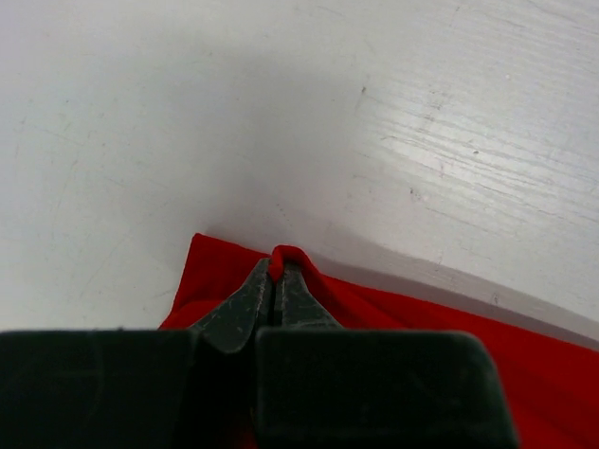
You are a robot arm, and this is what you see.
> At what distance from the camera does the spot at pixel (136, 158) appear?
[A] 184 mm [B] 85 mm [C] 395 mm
[A]
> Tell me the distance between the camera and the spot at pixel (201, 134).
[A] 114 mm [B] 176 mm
[B]
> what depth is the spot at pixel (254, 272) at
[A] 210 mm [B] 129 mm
[B]
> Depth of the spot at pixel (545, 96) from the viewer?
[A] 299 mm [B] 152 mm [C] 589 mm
[B]
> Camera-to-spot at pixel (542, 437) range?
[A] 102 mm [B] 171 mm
[B]
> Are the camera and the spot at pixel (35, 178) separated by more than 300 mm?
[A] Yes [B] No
[B]
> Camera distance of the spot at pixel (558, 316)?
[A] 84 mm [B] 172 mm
[B]
